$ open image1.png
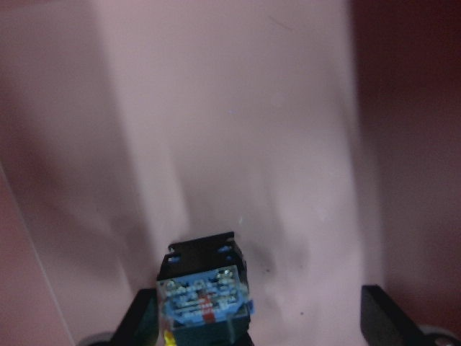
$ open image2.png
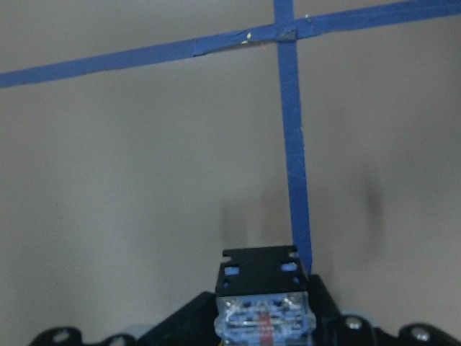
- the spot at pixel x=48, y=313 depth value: 22.2 cm
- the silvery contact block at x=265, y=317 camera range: 11.6 cm
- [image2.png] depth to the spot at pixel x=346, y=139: 17.3 cm
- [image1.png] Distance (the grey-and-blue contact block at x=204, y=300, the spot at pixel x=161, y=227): 4.0 cm
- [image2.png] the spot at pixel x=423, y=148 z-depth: 16.7 cm
